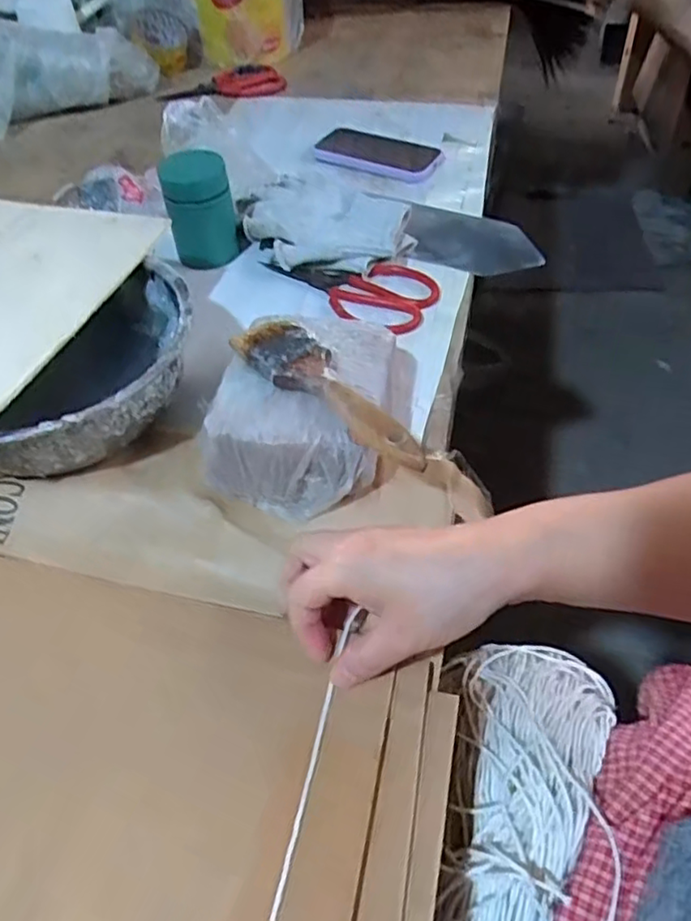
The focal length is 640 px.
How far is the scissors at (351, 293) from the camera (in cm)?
60.0
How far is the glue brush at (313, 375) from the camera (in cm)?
41.1
